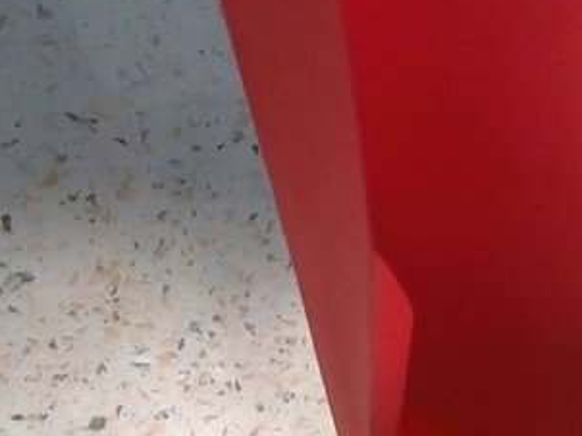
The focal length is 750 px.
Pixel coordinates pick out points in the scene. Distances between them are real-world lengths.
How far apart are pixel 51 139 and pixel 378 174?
0.329 ft

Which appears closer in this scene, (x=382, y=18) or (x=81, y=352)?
(x=382, y=18)

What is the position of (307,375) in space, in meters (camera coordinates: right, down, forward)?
(0.005, 0.042, 0.199)

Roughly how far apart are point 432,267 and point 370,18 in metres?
0.03

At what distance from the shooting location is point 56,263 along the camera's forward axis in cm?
16.3

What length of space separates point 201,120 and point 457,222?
0.11m

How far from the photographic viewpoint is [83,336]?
0.17 metres

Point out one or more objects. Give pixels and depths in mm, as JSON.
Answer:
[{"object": "paper", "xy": [521, 78], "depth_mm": 77}]

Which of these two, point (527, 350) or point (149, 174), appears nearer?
point (527, 350)

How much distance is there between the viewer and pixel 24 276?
16.0cm

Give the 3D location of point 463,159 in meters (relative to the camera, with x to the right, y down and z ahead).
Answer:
(0.019, -0.006, 0.080)

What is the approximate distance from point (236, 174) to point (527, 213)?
0.11m

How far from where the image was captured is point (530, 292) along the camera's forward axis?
8.5 cm

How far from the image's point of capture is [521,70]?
76 millimetres

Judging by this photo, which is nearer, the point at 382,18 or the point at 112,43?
the point at 382,18

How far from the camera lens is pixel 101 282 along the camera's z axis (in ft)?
0.55

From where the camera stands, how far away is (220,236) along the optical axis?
0.18m

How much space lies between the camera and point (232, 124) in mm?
183
